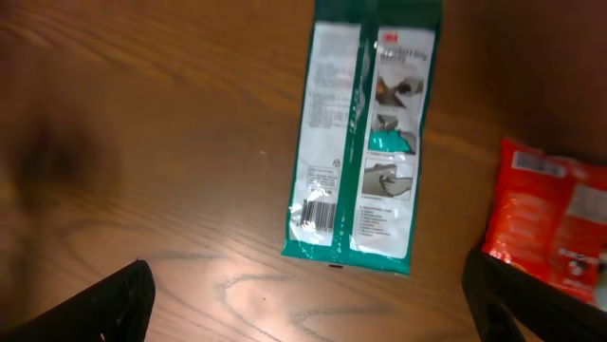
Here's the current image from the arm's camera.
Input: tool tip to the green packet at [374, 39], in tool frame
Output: right: 7.6 centimetres; up: 6.2 centimetres; forward: 28.4 centimetres
